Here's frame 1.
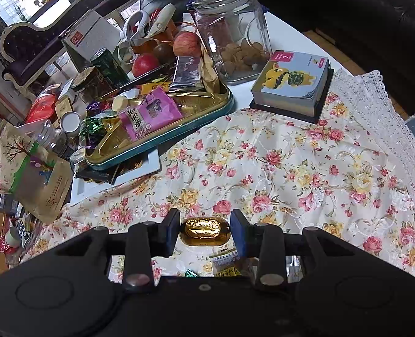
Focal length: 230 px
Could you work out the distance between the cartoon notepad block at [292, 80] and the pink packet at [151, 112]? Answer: 25 centimetres
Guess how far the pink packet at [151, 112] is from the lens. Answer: 38 centimetres
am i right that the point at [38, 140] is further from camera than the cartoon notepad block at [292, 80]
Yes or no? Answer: yes
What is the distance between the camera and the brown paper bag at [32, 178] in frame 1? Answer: 38 centimetres
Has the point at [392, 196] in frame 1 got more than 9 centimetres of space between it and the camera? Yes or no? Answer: yes
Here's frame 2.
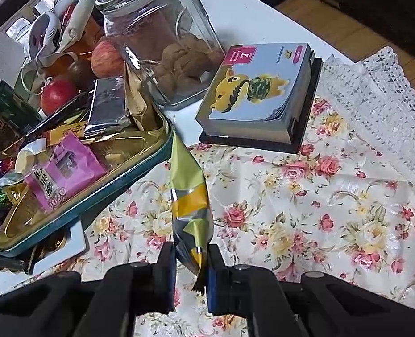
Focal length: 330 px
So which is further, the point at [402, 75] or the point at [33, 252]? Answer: the point at [33, 252]
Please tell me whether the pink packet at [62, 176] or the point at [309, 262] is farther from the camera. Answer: the pink packet at [62, 176]
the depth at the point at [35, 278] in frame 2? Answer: 37 centimetres
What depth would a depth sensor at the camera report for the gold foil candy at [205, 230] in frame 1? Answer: 13 centimetres
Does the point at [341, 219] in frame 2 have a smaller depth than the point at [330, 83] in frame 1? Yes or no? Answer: yes
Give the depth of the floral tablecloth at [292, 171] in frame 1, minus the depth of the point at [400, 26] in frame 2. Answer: -33 centimetres
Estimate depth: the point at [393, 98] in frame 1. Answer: 57 centimetres
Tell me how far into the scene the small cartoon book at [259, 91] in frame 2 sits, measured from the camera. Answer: 36 centimetres
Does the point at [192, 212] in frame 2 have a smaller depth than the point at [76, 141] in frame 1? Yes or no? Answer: yes
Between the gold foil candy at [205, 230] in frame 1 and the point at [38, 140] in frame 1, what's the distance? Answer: 49 centimetres
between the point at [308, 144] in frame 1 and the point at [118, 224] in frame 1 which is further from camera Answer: the point at [118, 224] in frame 1
